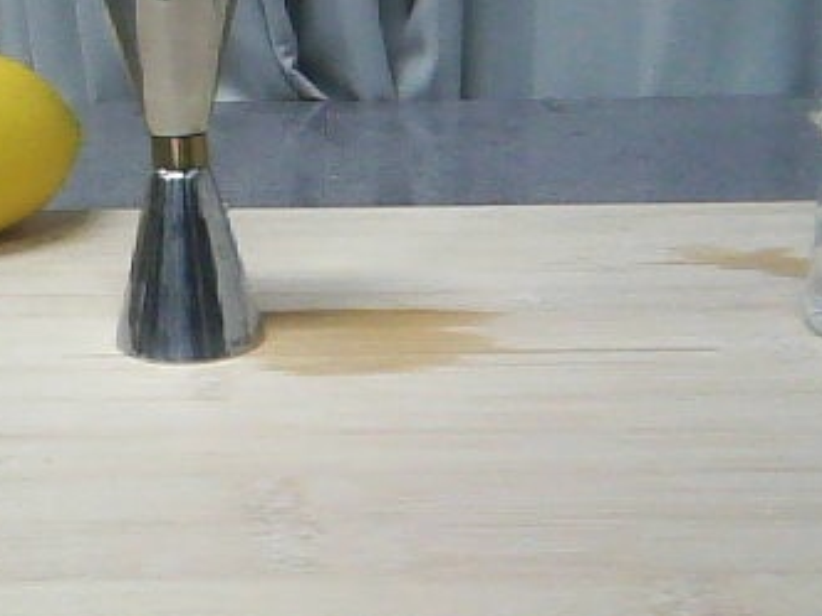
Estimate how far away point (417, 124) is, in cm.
76.2
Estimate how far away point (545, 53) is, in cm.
78.5
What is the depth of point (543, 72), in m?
0.789
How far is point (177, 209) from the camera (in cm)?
31.4
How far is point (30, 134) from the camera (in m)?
0.398
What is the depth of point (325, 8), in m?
0.732
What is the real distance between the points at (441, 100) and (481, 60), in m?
0.050
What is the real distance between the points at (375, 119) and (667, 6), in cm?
18.9
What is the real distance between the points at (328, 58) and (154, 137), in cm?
47.1
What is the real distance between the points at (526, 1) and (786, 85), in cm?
17.2
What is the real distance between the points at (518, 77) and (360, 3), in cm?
12.5
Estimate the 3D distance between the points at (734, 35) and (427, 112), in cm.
19.3
